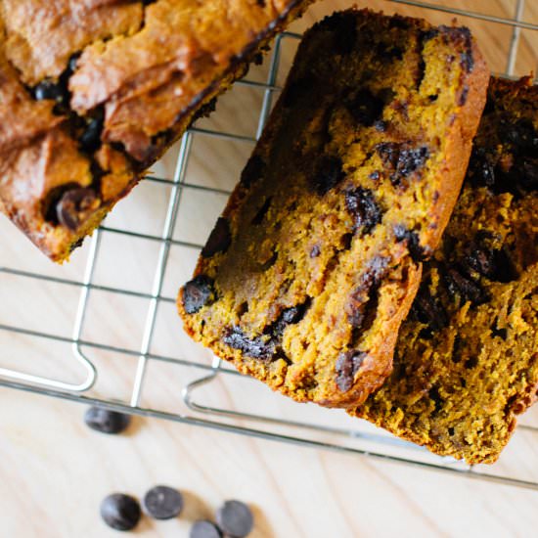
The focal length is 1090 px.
Q: So how long's the pumpkin chocolate chip bread at pixel [339, 206] (mm)? A rough figure will do. Format: JSON
A: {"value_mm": 94}
Q: Work out how long the chocolate chip on table at pixel [107, 420] is. (Unit: mm) A rough figure will do. Format: JSON
A: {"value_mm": 14}
Q: how far the pumpkin chocolate chip bread at pixel [339, 206] from the chocolate chip on table at pixel [107, 420]
(Unit: mm) A rough figure will do. Format: JSON
A: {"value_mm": 114}
